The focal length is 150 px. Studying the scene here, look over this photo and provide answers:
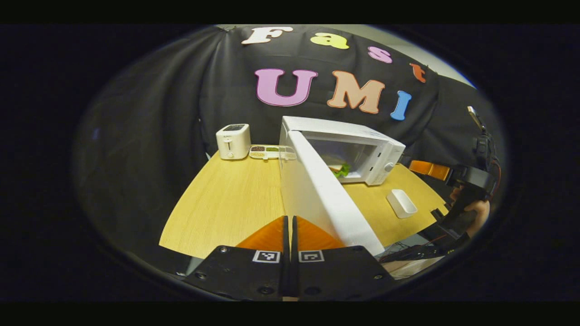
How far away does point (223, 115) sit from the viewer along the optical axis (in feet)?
2.259

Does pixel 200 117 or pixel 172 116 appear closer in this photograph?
pixel 172 116

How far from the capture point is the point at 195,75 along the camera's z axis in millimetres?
470

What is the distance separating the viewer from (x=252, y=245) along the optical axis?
3.42 inches

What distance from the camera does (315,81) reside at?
0.613 m

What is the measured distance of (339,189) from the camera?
0.505ft

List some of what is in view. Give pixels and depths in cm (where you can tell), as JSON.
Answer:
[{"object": "light wooden table", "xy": [226, 203], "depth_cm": 37.2}, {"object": "small white rectangular dish", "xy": [401, 203], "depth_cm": 36.1}, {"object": "white box-shaped microwave oven", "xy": [358, 145]}, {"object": "white microwave door", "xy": [324, 194]}, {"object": "small white toaster", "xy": [233, 141], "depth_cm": 55.4}]

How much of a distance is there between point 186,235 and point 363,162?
62.3cm

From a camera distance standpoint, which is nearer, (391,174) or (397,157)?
(397,157)

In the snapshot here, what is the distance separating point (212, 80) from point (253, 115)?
0.336 meters

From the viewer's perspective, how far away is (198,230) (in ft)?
0.873

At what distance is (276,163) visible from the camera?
63.1 cm

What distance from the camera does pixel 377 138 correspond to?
0.388 meters

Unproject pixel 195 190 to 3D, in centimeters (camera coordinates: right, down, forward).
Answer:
(-30.7, 9.5, 39.3)

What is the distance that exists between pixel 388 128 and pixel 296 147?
2.959ft

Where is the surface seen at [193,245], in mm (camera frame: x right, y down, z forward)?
(-219, 209, 224)

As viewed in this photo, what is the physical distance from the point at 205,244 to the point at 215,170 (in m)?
0.348

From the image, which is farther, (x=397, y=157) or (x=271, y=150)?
(x=271, y=150)
